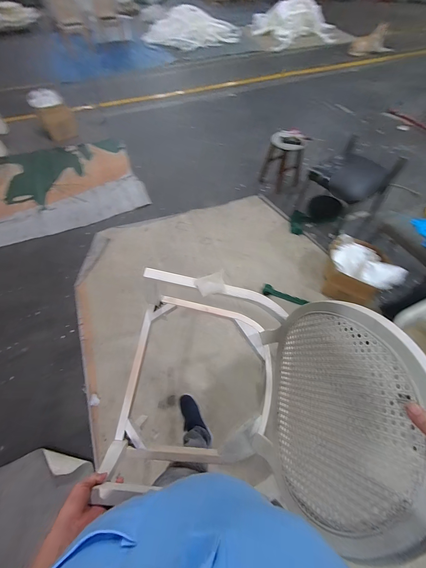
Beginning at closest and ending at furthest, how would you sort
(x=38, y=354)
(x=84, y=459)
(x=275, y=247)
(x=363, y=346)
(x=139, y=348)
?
(x=363, y=346)
(x=139, y=348)
(x=84, y=459)
(x=38, y=354)
(x=275, y=247)

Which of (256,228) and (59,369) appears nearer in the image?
(59,369)

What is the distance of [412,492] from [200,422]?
1.045m

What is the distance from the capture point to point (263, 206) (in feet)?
7.130

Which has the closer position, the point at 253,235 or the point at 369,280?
the point at 369,280

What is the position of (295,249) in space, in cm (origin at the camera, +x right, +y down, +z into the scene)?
(69.8, -29.2, 195.4)

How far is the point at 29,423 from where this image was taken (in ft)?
4.320

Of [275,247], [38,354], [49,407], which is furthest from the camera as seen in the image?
[275,247]

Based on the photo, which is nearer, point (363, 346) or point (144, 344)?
point (363, 346)

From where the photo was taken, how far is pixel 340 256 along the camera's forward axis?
1578 millimetres

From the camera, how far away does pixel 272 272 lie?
1.915 m

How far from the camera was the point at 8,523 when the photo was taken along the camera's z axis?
1.093 m

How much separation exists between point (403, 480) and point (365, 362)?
0.169m

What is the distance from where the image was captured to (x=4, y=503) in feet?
3.727

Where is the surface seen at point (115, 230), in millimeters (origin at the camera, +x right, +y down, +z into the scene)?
(-909, -497, 2157)

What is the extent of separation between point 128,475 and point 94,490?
0.825 metres

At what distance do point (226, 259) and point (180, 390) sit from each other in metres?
1.079

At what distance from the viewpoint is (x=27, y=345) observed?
1.560m

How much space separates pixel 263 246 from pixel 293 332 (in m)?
1.450

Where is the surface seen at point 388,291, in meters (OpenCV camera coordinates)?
(1.180, 0.052, 1.561)

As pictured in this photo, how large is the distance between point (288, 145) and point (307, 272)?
3.777 feet

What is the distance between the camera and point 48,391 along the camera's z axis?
1.410 m

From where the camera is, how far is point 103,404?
1406 millimetres
